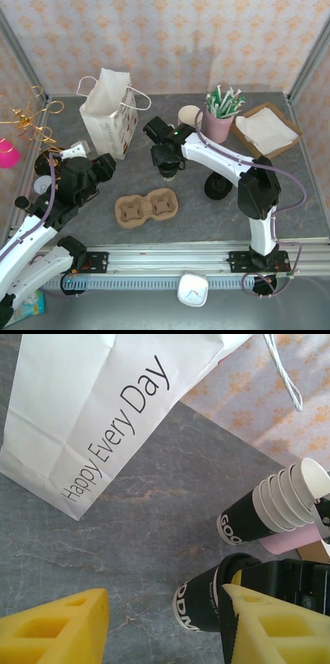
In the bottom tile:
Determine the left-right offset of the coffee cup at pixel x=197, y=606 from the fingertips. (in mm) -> Right by 39 millimeters.
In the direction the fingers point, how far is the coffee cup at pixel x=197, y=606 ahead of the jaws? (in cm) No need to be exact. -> 16 centimeters.
